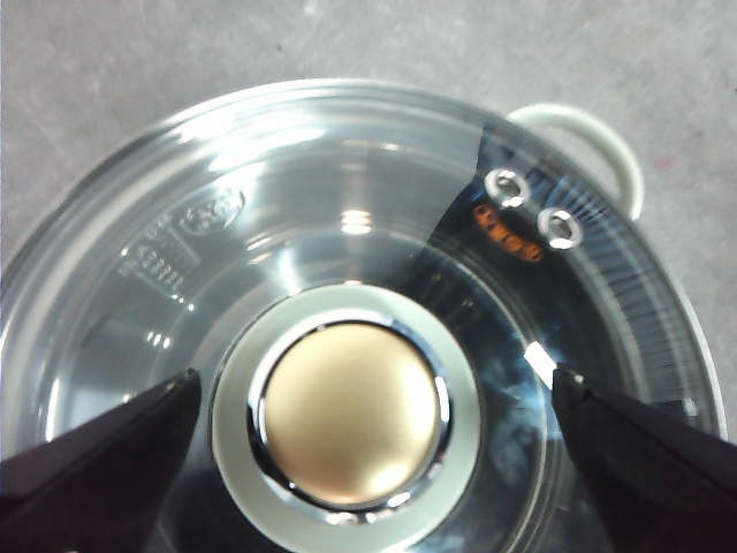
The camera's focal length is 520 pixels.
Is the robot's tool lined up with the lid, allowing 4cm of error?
Yes.

